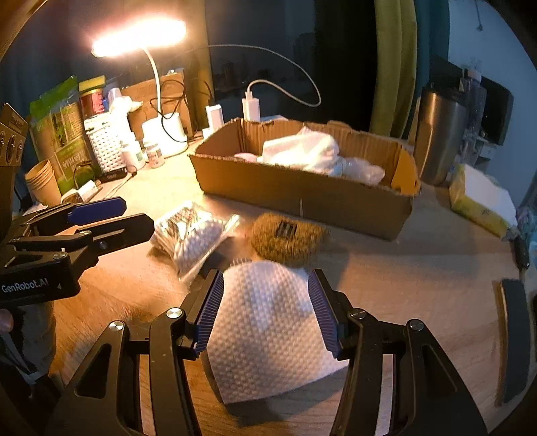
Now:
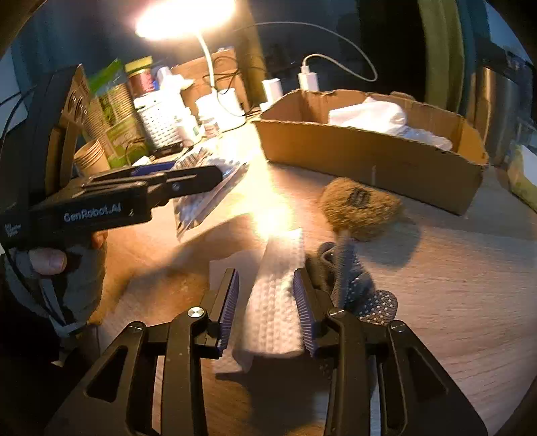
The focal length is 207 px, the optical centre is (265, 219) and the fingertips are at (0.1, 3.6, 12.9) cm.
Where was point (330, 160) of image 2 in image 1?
[259, 193]
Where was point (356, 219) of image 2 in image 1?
[284, 249]
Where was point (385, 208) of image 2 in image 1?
[311, 238]
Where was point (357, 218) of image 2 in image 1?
[285, 249]
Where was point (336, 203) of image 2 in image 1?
[264, 236]
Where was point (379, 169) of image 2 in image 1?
[306, 203]
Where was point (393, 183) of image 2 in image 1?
[321, 214]
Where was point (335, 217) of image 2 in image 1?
[264, 249]
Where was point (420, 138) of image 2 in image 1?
[351, 169]
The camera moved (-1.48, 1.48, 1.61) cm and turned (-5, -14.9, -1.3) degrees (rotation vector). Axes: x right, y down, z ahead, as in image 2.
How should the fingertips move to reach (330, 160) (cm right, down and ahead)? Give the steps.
In image 1: (259, 193)
Lens distortion: too large to triangulate
Estimated depth ≈ 20.6 cm
Right of the camera ≈ 6.9 cm
Down from the camera ≈ -6.3 cm
From the fingertips = (right, down, depth) − fingertips = (6.9, -6.3, 20.6) − (0.1, 3.6, 12.9) = (6.8, -9.9, 7.7) cm
Is that point where the fingertips would close? no
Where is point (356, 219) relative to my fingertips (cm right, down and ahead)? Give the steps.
In image 1: (284, 249)
Lens distortion: too large to triangulate
Estimated depth ≈ 14.6 cm
Right of the camera ≈ 6.9 cm
Down from the camera ≈ 0.0 cm
From the fingertips = (right, down, depth) − fingertips = (6.9, 0.0, 14.6) − (0.1, 3.6, 12.9) = (6.8, -3.6, 1.7) cm
Is that point where the fingertips would close? no
